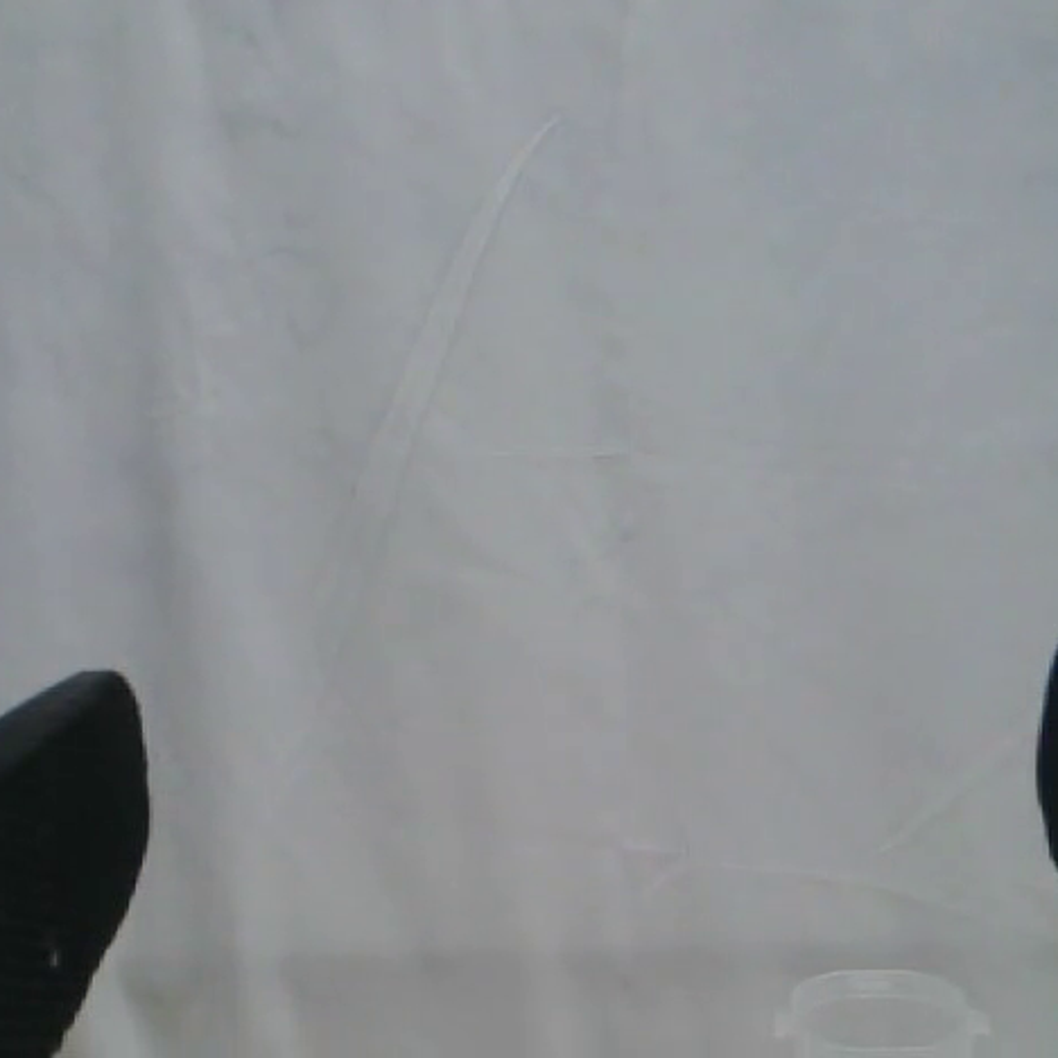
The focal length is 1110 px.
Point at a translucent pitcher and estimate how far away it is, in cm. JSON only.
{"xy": [846, 1013], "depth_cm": 53.7}
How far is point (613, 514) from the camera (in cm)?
73.7
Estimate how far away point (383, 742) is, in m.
0.774
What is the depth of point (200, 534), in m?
0.813
